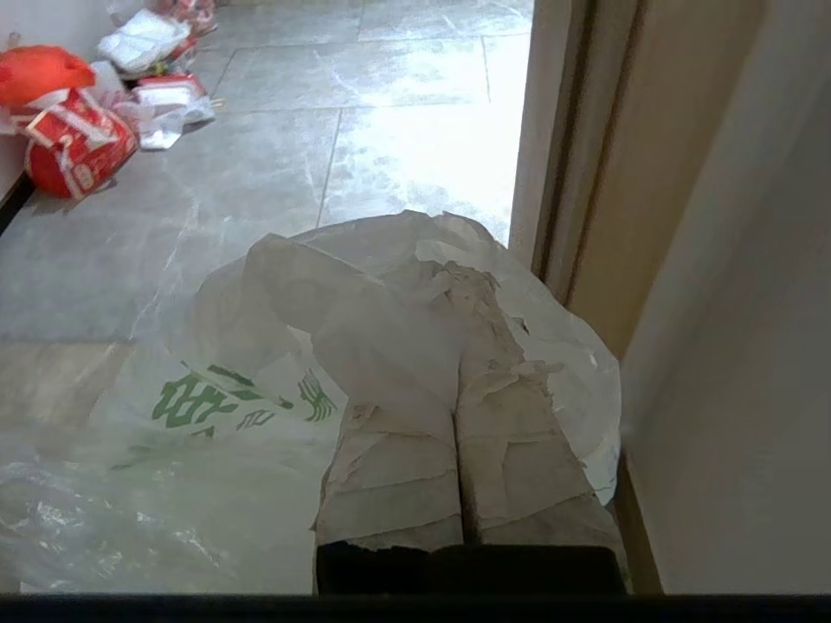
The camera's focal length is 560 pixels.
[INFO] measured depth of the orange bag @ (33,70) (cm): 121.0
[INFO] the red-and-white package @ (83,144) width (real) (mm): 259
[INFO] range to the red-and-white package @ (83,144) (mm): 1304
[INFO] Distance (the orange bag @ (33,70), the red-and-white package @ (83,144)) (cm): 17.3
